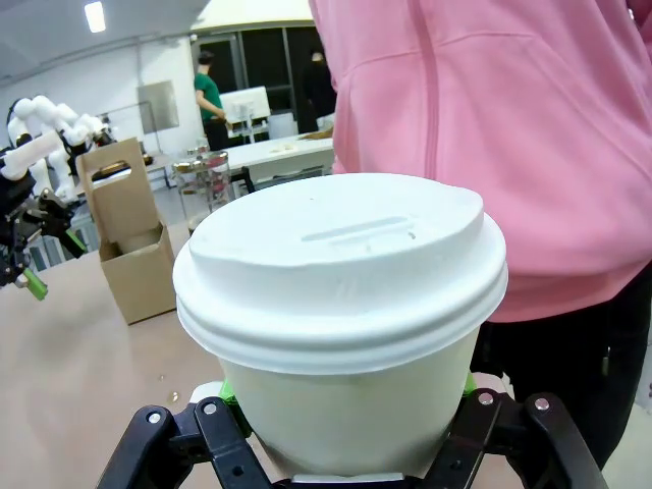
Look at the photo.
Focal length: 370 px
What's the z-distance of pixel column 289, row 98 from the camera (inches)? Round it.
about 244 inches
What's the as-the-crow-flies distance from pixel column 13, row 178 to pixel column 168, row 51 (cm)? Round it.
about 626 centimeters
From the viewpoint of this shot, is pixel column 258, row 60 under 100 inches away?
no
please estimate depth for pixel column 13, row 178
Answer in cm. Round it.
about 30 centimeters
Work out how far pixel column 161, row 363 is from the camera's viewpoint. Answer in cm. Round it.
about 36 centimeters
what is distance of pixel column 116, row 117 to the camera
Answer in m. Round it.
about 5.07 meters
